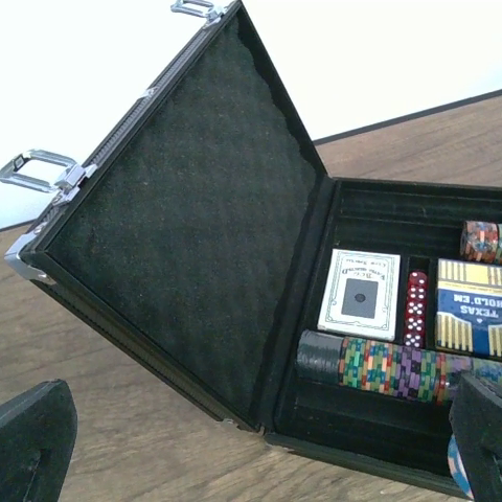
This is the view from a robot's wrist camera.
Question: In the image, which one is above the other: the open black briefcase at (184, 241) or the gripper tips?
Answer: the open black briefcase at (184, 241)

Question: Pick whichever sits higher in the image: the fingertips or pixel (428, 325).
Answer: pixel (428, 325)

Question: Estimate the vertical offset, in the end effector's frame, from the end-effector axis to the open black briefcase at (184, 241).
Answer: 1.5 in down

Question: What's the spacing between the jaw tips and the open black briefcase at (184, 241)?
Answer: 7.9 in

